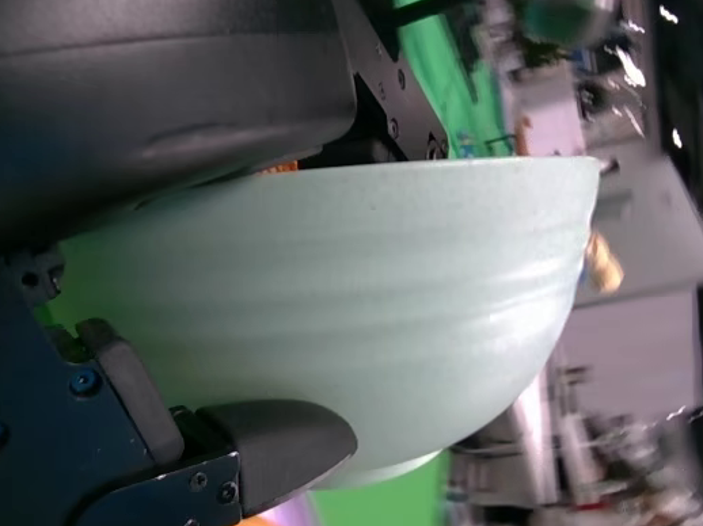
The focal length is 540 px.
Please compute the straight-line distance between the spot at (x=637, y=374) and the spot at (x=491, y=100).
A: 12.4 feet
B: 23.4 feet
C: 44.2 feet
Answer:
A: 12.4 feet
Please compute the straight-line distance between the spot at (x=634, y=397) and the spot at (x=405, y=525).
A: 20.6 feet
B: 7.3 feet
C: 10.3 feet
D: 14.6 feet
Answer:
D: 14.6 feet
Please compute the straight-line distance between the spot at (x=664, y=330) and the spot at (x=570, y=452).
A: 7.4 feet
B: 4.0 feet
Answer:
A: 7.4 feet
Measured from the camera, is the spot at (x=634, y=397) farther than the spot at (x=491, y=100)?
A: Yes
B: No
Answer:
A: Yes
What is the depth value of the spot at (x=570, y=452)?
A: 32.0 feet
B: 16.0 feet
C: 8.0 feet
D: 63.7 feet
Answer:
C: 8.0 feet
